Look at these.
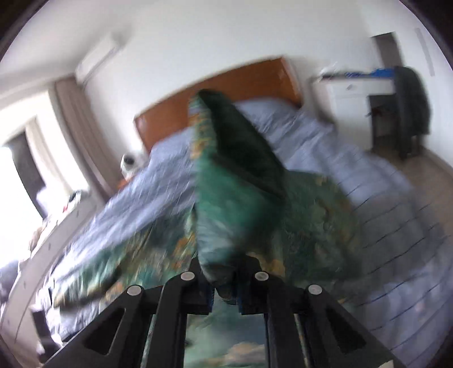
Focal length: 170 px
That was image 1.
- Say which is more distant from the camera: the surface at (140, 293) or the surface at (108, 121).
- The surface at (108, 121).
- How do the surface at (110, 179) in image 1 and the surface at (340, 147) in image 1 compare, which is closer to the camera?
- The surface at (340, 147) in image 1 is closer to the camera.
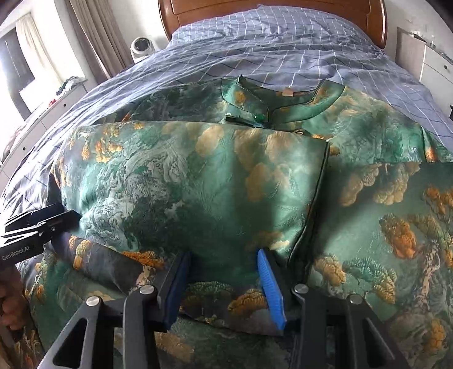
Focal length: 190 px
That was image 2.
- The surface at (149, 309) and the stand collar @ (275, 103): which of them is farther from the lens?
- The stand collar @ (275, 103) is farther.
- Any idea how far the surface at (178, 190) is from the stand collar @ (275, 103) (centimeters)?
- Approximately 15 centimetres.
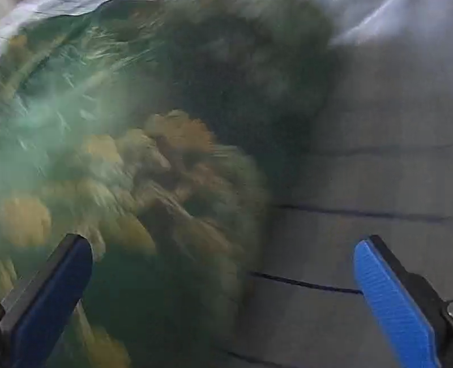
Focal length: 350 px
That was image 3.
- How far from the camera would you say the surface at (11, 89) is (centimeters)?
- 20 centimetres, roughly.
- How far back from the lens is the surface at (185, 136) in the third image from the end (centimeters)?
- Roughly 148 centimetres from the viewpoint.
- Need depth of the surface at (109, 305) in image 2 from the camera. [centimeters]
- That's 6 centimetres.
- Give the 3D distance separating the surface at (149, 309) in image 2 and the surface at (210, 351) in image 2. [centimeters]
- They're about 5 centimetres apart.
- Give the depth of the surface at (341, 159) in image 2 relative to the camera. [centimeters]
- The depth is 13 centimetres.
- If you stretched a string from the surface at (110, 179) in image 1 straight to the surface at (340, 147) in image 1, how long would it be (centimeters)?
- About 252 centimetres, straight-line.
